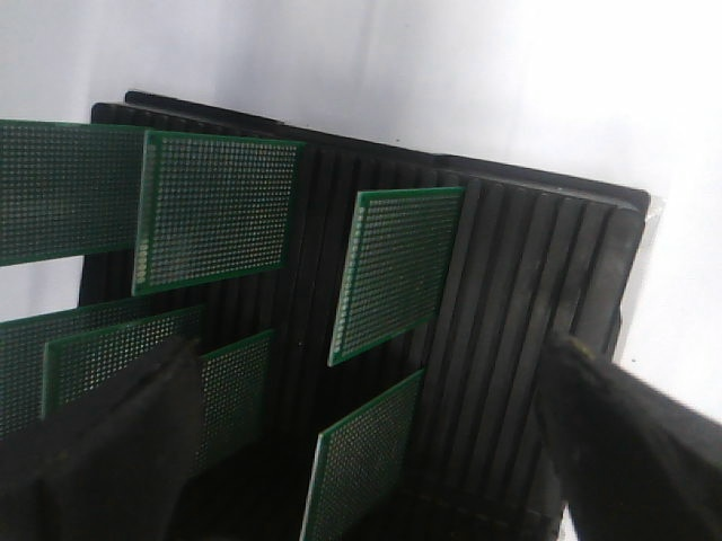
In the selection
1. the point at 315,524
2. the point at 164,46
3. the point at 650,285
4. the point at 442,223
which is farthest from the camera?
the point at 164,46

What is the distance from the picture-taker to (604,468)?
86mm

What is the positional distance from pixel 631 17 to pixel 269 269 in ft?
0.65

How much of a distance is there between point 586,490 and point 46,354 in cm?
20.3

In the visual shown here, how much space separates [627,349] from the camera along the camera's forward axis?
25.7 centimetres

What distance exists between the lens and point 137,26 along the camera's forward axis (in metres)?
0.31

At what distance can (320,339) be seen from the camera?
0.26 m

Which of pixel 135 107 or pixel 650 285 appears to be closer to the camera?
pixel 650 285

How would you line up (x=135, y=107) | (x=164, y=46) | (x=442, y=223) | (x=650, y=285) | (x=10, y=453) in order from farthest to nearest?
(x=164, y=46)
(x=135, y=107)
(x=650, y=285)
(x=442, y=223)
(x=10, y=453)

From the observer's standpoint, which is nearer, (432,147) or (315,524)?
(315,524)

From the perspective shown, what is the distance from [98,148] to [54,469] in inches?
8.29

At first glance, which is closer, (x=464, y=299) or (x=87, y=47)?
(x=464, y=299)

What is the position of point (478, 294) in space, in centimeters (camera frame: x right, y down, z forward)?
(5.1, 2.1, 24.1)

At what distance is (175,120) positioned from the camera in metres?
0.27

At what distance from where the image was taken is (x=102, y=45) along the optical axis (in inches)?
12.31

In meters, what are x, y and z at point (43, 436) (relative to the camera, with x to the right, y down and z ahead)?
(-0.041, 0.025, 0.072)

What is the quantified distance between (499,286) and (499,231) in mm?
24

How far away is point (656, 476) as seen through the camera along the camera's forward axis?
0.242 ft

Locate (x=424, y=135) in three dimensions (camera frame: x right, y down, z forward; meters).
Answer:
(0.031, -0.054, 0.272)

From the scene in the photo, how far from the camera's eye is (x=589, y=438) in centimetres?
9.0

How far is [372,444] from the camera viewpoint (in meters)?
0.23

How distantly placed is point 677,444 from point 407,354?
18.7 centimetres

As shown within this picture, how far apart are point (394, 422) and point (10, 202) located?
0.18m
